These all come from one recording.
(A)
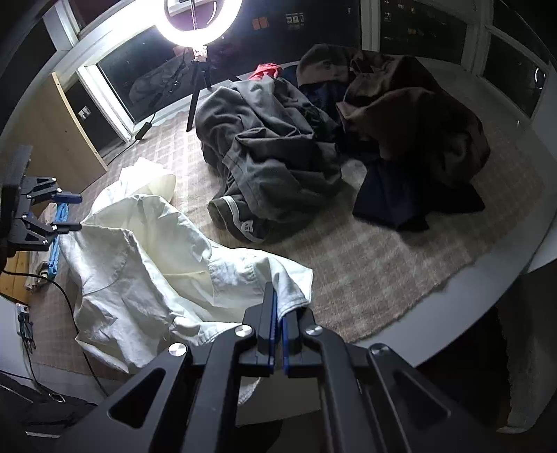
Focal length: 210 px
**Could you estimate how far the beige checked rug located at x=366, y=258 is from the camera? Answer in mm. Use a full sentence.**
The beige checked rug located at x=366, y=258 has a depth from the camera of 254 millimeters.

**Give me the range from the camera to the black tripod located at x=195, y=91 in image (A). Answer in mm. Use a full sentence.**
The distance between the lens and the black tripod located at x=195, y=91 in image (A) is 410 millimeters.

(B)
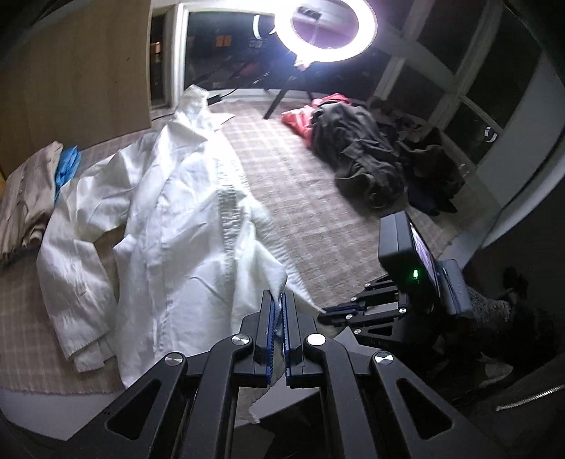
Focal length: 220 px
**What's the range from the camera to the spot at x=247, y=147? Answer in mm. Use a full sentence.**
From the viewpoint of this photo, the spot at x=247, y=147 is 420 millimeters away.

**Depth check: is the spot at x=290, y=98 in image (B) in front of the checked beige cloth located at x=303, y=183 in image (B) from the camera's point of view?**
no

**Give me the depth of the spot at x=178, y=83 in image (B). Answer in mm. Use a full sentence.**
Judging by eye, the spot at x=178, y=83 in image (B) is 447 millimeters from the camera.

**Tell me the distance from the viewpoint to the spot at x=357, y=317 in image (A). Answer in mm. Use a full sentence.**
From the lens, the spot at x=357, y=317 in image (A) is about 222 millimeters away.

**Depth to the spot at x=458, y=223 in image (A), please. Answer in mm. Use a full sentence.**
The spot at x=458, y=223 in image (A) sits 244 millimeters from the camera.

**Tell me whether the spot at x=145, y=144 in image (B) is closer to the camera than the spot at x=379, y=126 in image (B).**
yes

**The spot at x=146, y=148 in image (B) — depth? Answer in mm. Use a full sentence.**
The spot at x=146, y=148 in image (B) appears at a camera distance of 375 millimeters.

